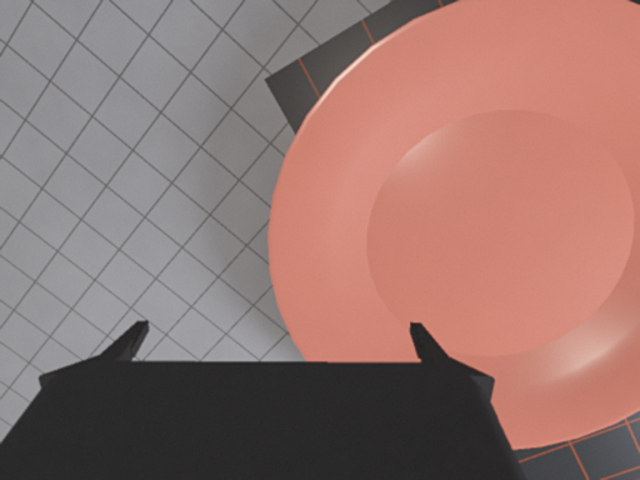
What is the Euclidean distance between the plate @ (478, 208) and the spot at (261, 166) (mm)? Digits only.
125

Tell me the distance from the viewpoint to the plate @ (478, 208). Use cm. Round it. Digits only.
27

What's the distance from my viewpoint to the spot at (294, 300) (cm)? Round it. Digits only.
28

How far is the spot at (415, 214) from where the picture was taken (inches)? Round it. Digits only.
11

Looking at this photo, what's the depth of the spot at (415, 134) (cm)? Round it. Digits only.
26

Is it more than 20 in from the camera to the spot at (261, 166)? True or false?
False

